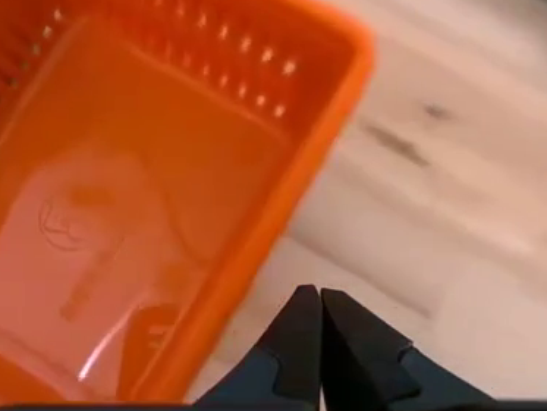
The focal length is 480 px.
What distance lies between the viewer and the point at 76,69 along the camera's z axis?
0.18m

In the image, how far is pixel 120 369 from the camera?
0.549 ft

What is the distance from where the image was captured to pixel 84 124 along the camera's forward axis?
182 millimetres

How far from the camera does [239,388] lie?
6.1 centimetres

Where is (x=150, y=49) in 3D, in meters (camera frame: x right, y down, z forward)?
(-0.047, -0.060, 0.185)

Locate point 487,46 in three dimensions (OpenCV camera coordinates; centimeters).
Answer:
(8.6, -6.4, 19.2)

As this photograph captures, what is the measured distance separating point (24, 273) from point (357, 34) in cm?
14.2

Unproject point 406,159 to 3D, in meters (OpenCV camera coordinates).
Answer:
(0.051, -0.018, 0.183)

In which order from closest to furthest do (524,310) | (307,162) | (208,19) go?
(307,162)
(208,19)
(524,310)

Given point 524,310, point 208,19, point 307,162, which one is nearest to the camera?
point 307,162

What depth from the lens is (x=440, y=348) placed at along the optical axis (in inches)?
6.75

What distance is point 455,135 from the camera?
185mm

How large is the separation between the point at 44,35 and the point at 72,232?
0.251 feet

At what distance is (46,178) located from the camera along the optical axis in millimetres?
179

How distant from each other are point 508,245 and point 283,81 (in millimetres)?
104

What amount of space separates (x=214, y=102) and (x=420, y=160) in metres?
0.08

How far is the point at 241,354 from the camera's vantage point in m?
0.17

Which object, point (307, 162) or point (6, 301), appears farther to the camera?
point (6, 301)

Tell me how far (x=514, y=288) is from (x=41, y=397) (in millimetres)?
176

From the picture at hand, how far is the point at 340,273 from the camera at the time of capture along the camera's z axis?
175mm

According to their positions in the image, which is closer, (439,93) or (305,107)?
(305,107)

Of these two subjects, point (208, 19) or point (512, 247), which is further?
point (512, 247)

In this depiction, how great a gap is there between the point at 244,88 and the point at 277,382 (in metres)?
0.13
